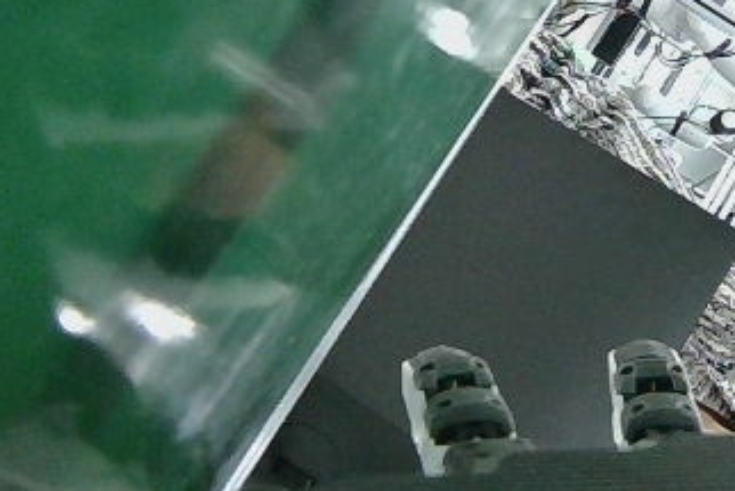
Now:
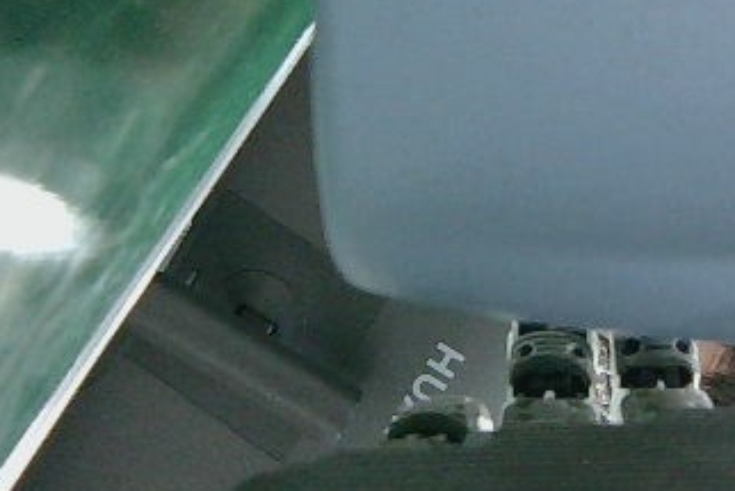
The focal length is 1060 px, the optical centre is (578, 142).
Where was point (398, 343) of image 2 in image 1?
out of view
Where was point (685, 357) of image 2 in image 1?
out of view
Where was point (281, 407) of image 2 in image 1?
out of view
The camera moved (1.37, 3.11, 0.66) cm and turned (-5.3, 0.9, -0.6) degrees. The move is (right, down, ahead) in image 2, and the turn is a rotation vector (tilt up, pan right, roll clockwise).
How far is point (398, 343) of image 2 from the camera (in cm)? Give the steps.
Match in image 1: out of view, so can't triangulate
Estimated depth ≈ 62.8 cm
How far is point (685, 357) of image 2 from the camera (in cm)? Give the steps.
Match in image 1: out of view, so can't triangulate
Estimated depth ≈ 20.0 cm
